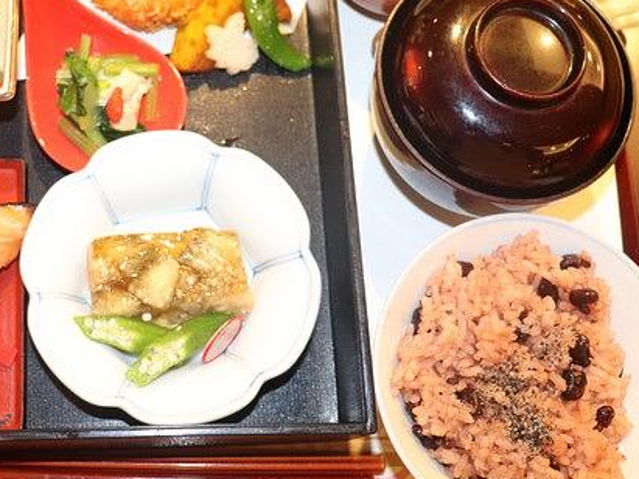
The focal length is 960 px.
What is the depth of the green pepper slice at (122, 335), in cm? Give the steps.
Edges: (76, 316), (159, 340)
Real span ≈ 3.4 cm
Apparent span = √((159 - 76)² + (340 - 316)²) = 86 px
Depth = focal length · real span / apparent span = 960 · 3.4 / 86 = 38.0 cm
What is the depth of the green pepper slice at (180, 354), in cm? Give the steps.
Edges: (127, 378), (232, 315)
Real span ≈ 4.7 cm
Apparent span = √((232 - 127)² + (378 - 315)²) = 122 px
Depth = focal length · real span / apparent span = 960 · 4.7 / 122 = 37.0 cm
